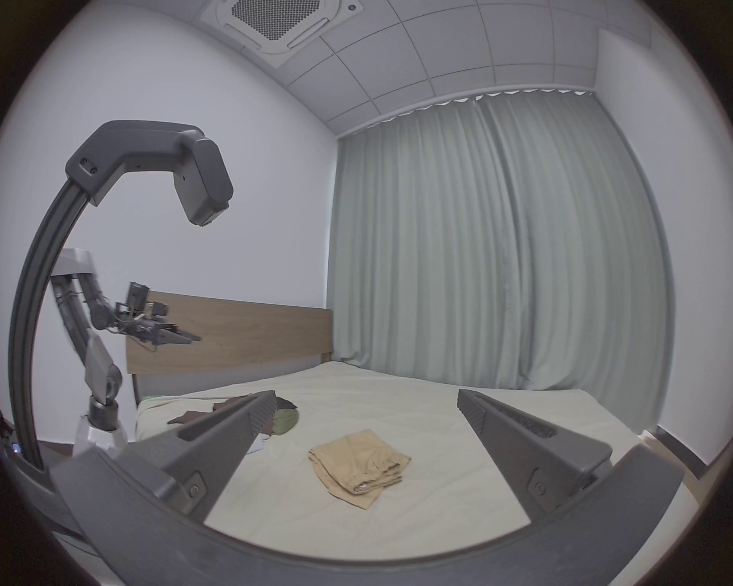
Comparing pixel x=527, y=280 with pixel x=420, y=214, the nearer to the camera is pixel x=527, y=280.
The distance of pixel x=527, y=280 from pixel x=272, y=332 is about 1.7 metres.
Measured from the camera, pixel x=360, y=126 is 1.8 metres away.
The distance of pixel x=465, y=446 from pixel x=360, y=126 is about 2.8 metres.
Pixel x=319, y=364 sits 1.7 metres from the camera.
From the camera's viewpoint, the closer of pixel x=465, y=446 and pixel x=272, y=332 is pixel x=465, y=446.
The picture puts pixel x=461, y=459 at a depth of 0.5 metres.
